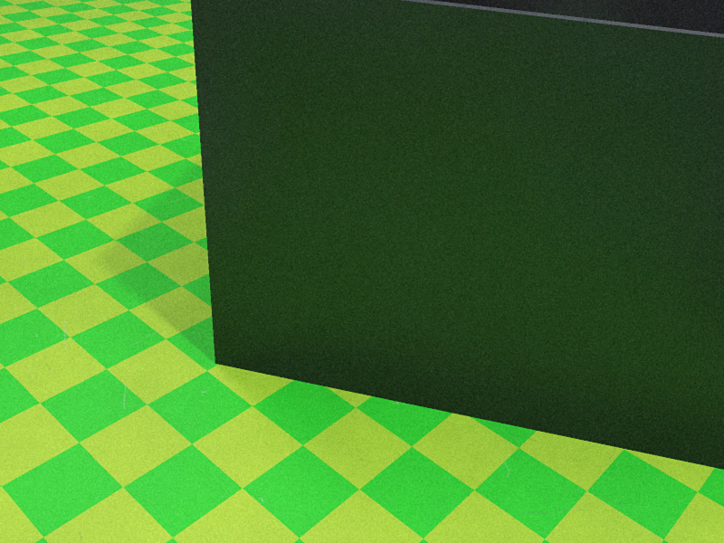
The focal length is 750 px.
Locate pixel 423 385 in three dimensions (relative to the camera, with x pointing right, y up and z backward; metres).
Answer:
(0.034, -0.063, -0.416)

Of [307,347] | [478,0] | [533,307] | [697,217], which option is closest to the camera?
[697,217]

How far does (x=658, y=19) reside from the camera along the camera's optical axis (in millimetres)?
652

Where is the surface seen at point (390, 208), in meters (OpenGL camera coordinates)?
(0.014, 0.030, -0.362)

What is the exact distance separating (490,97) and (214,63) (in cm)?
12.7

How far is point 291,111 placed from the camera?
0.348 meters

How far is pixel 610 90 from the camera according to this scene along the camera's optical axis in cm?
30.8

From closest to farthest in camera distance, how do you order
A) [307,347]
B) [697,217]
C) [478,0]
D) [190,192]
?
[697,217] < [307,347] < [190,192] < [478,0]

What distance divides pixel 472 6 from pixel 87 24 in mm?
843

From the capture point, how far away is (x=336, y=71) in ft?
1.091

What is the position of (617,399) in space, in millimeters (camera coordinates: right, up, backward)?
(133, -67, -390)

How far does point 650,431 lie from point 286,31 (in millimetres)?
274

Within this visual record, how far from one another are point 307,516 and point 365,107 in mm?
194

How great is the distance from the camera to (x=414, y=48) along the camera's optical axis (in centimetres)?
31.9

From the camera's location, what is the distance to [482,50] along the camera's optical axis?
0.312 m

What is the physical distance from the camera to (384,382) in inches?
16.61

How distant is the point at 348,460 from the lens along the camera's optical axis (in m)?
0.388

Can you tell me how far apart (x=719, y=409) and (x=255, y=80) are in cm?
28.1

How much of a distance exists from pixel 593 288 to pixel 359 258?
115 mm

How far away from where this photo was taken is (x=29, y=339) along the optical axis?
0.455 m

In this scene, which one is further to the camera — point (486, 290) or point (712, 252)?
point (486, 290)

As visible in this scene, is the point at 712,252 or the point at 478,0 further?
the point at 478,0

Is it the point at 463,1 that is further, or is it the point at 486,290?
the point at 463,1
